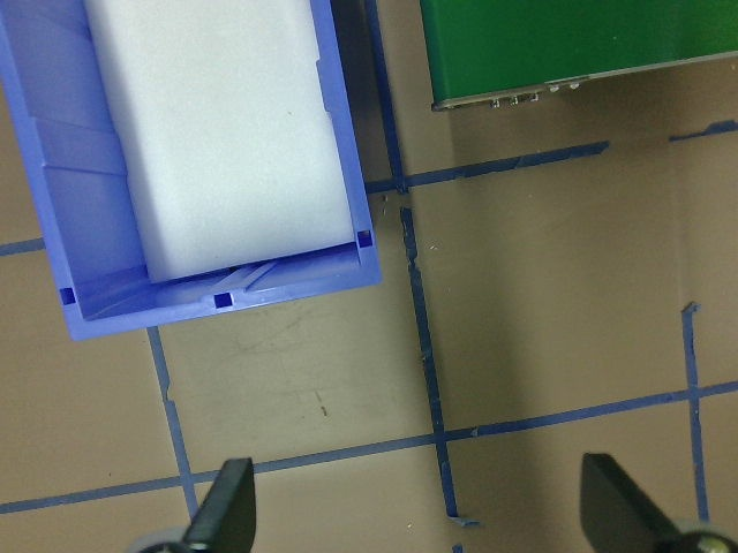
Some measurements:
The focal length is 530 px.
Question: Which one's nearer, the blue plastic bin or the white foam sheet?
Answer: the blue plastic bin

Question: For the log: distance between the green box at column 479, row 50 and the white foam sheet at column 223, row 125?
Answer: 20.1cm

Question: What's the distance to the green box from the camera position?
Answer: 37.6cm

